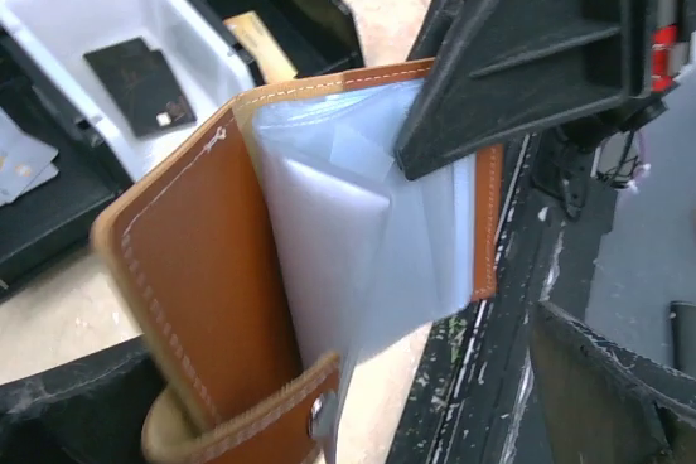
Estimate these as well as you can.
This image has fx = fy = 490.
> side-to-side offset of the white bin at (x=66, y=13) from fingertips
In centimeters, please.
Left: 26.9 cm.
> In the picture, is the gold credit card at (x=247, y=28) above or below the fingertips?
Above.
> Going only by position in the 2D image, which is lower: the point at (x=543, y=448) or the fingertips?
The point at (x=543, y=448).
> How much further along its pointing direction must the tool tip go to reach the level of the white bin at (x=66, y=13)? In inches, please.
12.5 in.
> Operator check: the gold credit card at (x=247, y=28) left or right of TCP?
Left.
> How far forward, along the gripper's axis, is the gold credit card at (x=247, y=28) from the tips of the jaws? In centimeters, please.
40.5 cm.
